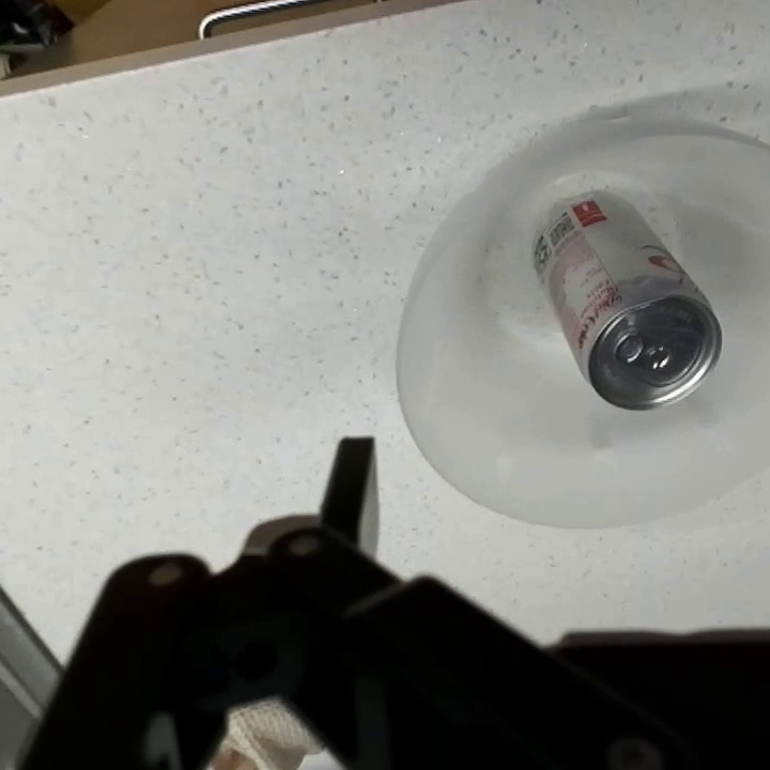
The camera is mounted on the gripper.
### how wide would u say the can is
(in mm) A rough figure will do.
53 millimetres

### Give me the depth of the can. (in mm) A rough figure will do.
294 millimetres

